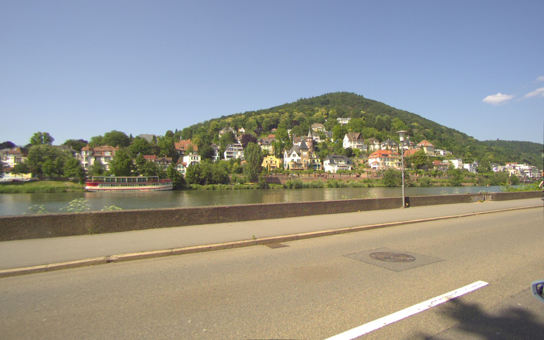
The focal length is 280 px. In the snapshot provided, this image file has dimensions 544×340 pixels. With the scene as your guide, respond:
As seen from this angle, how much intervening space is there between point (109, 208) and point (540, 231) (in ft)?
43.5

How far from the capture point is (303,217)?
10.8 meters

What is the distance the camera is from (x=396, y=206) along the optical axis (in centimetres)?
1468

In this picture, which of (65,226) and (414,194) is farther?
(414,194)

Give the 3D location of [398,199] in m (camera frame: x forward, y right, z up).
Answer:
(15.04, 6.70, -1.39)

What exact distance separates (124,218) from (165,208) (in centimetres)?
115

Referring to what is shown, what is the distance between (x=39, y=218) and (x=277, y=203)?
23.8 feet

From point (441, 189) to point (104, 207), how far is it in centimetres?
1996

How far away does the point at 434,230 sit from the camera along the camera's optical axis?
28.0 ft

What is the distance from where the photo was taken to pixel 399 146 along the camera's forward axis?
1500 centimetres

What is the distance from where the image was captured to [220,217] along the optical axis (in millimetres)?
9782

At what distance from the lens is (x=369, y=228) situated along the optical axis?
362 inches

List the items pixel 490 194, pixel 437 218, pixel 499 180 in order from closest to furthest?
pixel 437 218
pixel 490 194
pixel 499 180

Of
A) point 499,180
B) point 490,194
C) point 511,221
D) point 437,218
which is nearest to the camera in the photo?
point 511,221

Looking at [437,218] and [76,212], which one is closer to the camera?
[76,212]

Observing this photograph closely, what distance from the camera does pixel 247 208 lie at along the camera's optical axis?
33.9 ft

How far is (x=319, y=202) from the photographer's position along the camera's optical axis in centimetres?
1213

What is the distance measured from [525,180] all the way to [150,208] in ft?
123

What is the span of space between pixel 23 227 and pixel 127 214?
232 centimetres

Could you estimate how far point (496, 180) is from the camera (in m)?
26.6

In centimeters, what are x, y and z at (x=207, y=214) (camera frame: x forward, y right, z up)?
(956, -229, -140)

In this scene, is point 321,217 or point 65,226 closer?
point 65,226

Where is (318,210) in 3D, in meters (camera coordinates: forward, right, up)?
(12.08, 1.95, -1.59)
